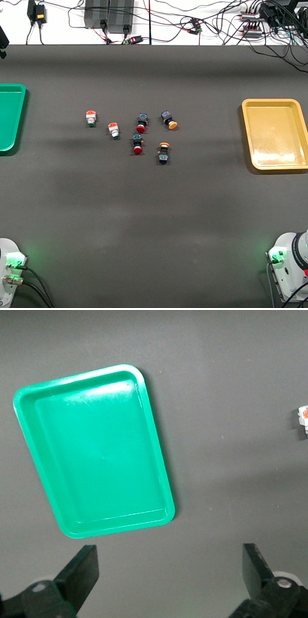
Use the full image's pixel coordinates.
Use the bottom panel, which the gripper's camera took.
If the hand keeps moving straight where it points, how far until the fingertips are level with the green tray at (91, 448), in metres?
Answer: 0.364 m.
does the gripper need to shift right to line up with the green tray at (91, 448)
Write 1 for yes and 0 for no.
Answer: 0
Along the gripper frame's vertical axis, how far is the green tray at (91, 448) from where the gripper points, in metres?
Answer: Up by 0.069 m.
